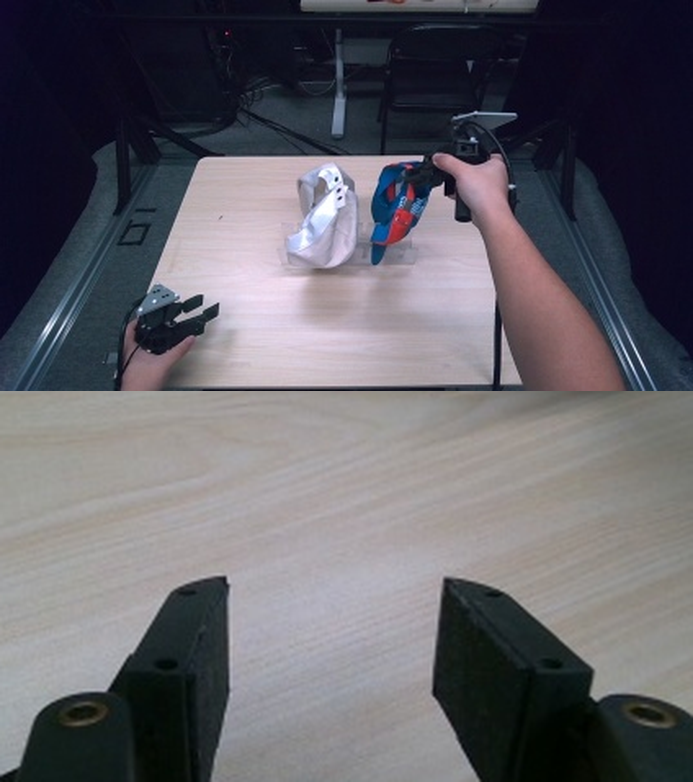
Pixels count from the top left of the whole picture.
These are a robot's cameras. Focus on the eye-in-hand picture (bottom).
What's the spatial distance between the surface at 13,508 and the surface at 358,461?
A: 21 centimetres B: 12 centimetres
Answer:
B
What's the spatial distance between the surface at 642,530 and the surface at 297,484?
A: 13 centimetres B: 20 centimetres
Answer:
A
What's the spatial distance between the surface at 192,616 and the surface at 666,636?
A: 34 centimetres B: 16 centimetres C: 8 centimetres D: 70 centimetres
Answer:
B
Relative to the camera, is the surface at 192,616 farther off than the surface at 642,530?
A: No B: Yes
Answer:
A
Give me the range from the camera to the surface at 13,508.
A: 9 centimetres B: 17 centimetres C: 31 centimetres
Answer:
B
Work out how far the surface at 297,484 is from the camera's viewpoint.
A: 75 centimetres B: 38 centimetres C: 20 centimetres
Answer:
C
